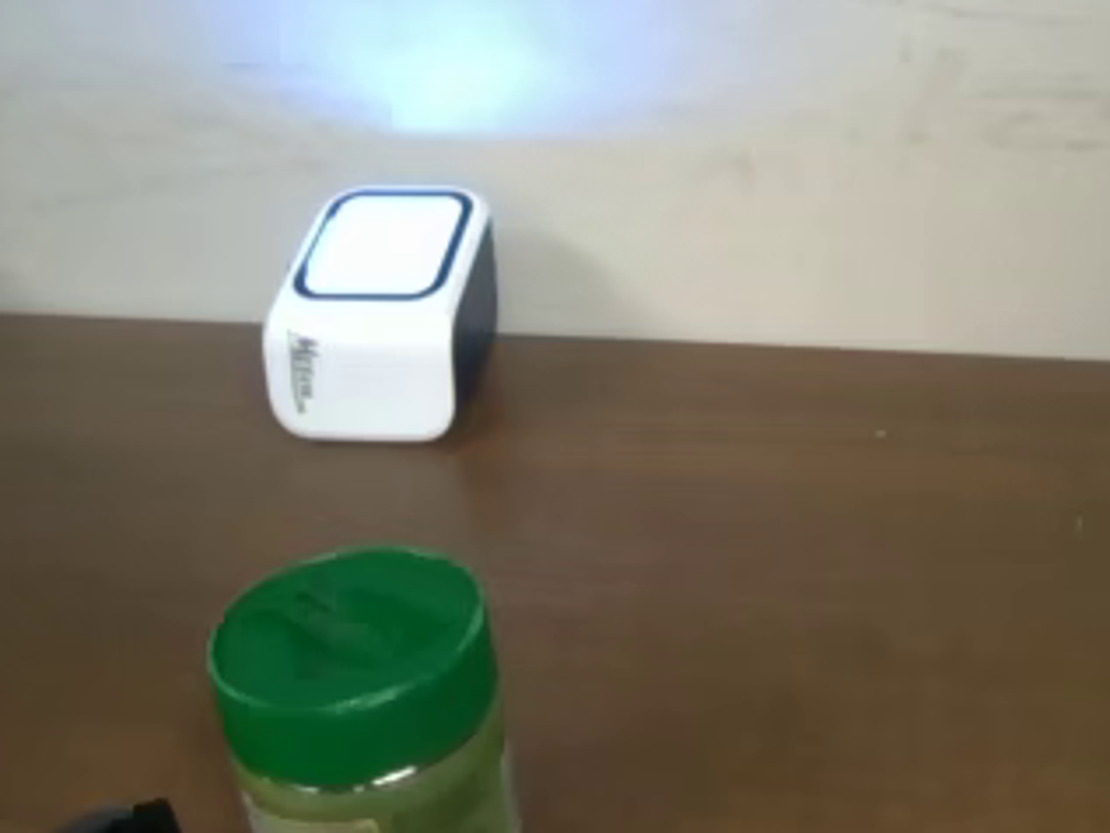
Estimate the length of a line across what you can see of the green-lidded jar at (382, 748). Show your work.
True size: about 6.0 cm
Edge pixels: (239, 773), (501, 729)
Size in pixels = sqrt((501 - 239)^2 + (773 - 729)^2) = 266 px
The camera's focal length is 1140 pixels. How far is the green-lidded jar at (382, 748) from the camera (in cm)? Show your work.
Depth = focal length * true size / size in pixels = 1140 * 6.0 / 266 = 25.7 cm
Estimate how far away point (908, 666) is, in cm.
39.2
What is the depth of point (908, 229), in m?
0.601
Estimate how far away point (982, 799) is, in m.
0.336
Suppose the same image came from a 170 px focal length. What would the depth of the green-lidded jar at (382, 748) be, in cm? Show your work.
Depth = focal length * true size / size in pixels = 170 * 6.0 / 266 = 3.8 cm
